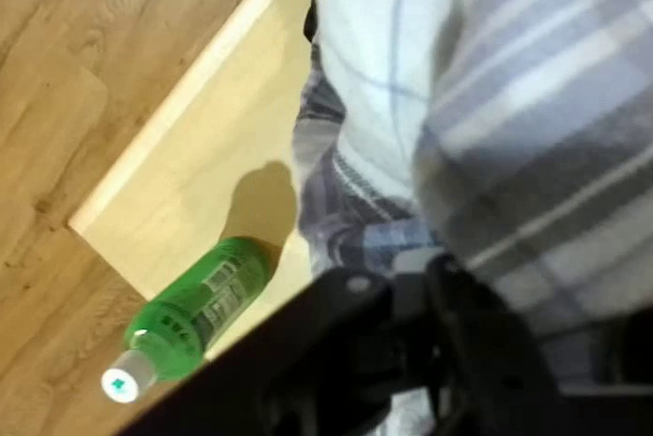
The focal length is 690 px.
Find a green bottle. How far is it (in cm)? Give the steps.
Location: (184, 319)
Opposite edges: (156, 297), (211, 343)
Size in pixels = sqrt((211 - 156)^2 + (343 - 297)^2) = 72 px
Actual size: about 6.0 cm
Depth = focal length * actual size / size in pixels = 690 * 6.0 / 72 = 57.5 cm
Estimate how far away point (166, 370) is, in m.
0.533
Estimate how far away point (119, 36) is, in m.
1.172
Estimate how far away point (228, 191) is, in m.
0.680
